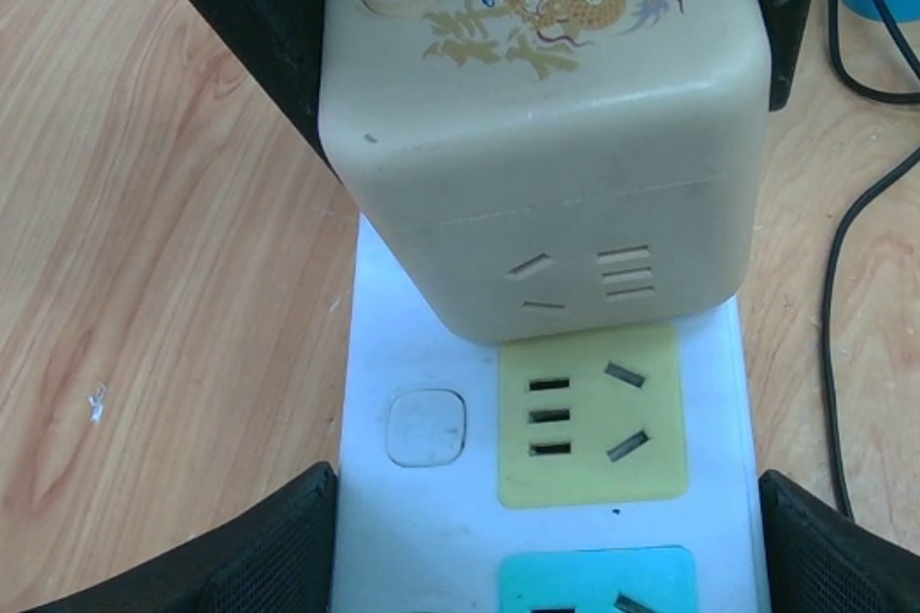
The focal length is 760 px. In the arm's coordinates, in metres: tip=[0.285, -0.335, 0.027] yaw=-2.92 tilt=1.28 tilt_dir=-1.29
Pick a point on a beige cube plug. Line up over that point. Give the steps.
Beige cube plug: pixel (544, 88)
Going straight down, the gripper lands at: (556, 479)
Error right in the picture ≈ 0.013 m
Error up in the picture ≈ 0.025 m
Picture right, in the arm's axes = (cos(yaw), sin(yaw)) = (cos(-2.92), sin(-2.92)) = (-0.976, -0.220)
Picture up, in the arm's axes = (-sin(yaw), cos(yaw)) = (0.220, -0.976)
Move = error right · picture right + error up · picture up = 0.013 · (-0.976, -0.220) + 0.025 · (0.220, -0.976) = (-0.007, -0.027) m
Goal = tip + move = (0.285, -0.335) + (-0.007, -0.027) = (0.278, -0.362) m
Length of the move = √((-0.007)² + (-0.027)²) = 0.028 m
Lined up before moving (within 0.02 m)? 0.028 ≥ 0.02, so no
